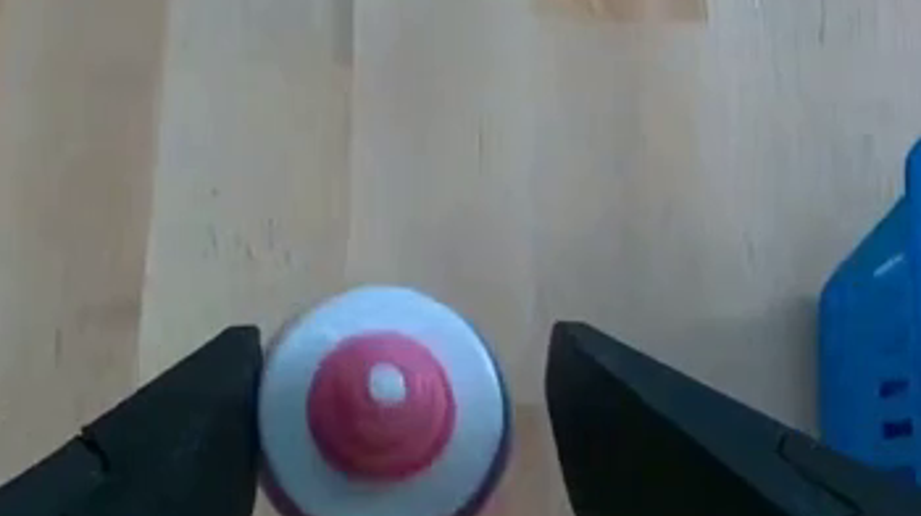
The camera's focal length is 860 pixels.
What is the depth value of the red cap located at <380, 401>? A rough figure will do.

3 in.

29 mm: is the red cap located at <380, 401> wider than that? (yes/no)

No.

